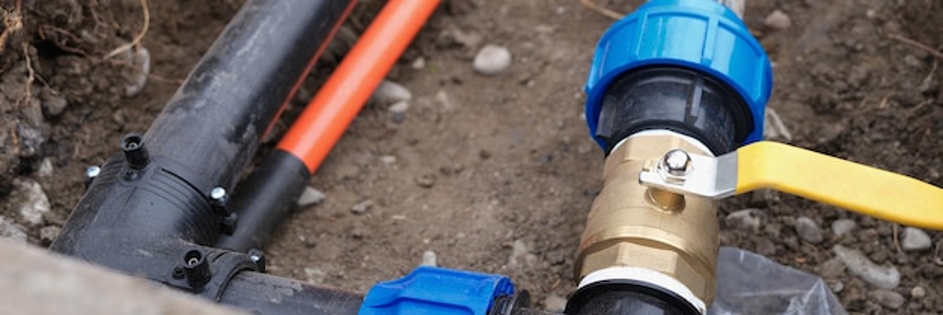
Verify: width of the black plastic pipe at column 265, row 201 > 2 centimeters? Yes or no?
Yes.
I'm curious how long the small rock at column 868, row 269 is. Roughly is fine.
Somewhere around 5 centimeters.
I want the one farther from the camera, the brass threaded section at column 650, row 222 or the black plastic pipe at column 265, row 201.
The more distant is the black plastic pipe.
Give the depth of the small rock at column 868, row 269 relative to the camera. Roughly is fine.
That's 102 centimeters.
